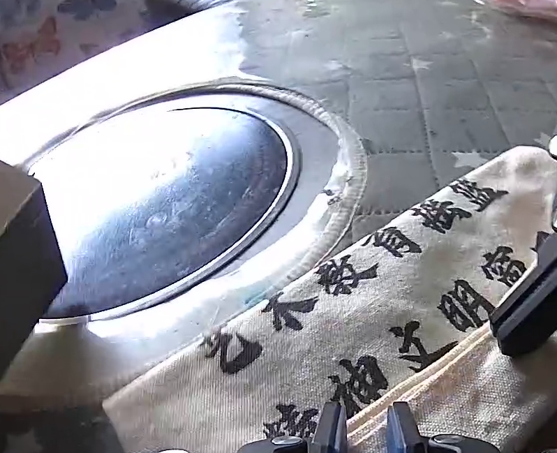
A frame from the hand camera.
The Euclidean distance from the butterfly cushion at (4, 24) to the spot at pixel (386, 186) measures 1839 millimeters.
In the real scene, the spot at pixel (433, 115) and the beige canvas shopping bag at (367, 324) are separated by 198 millimeters, point to point.
The depth of the beige canvas shopping bag at (367, 324) is 195 millimeters.
Relative to the camera, the butterfly cushion at (4, 24) sits at a depth of 1597 millimeters.
The camera is separated from the spot at pixel (433, 115) by 341 millimeters.
The 3D distance between the spot at pixel (38, 169) and the spot at pixel (490, 84) comes to 366 millimeters.
Comparing how far the spot at pixel (386, 186) and the spot at pixel (441, 403) are from the camera, the nearer is the spot at pixel (441, 403).
The Euclidean distance from the spot at pixel (454, 303) to the spot at pixel (395, 30) measures 376 millimeters.
